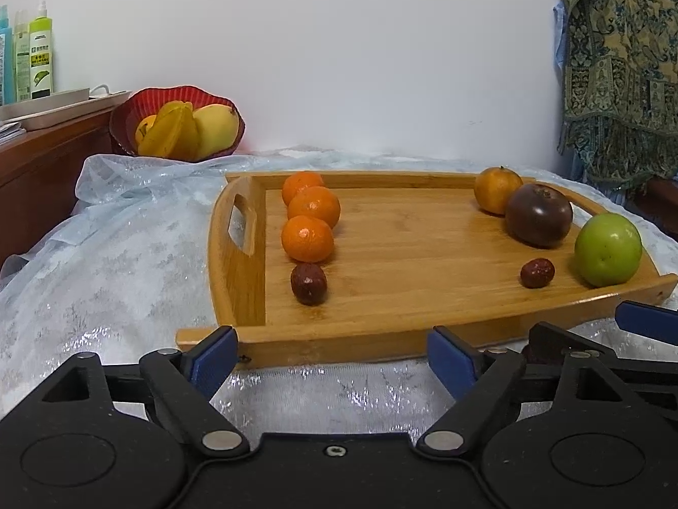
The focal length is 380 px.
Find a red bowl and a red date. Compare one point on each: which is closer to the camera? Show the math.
Red bowl: pixel (135, 115), depth ≈ 52.6 cm
Red date: pixel (308, 283), depth ≈ 21.9 cm
Comparison: 21.9 < 52.6
Answer: red date
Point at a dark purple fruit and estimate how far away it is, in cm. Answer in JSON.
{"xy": [538, 214], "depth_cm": 29.1}
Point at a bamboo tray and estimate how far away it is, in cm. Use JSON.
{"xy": [412, 326], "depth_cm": 18.4}
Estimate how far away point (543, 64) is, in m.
0.695
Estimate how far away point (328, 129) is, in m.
0.721
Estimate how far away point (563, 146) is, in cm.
71.0
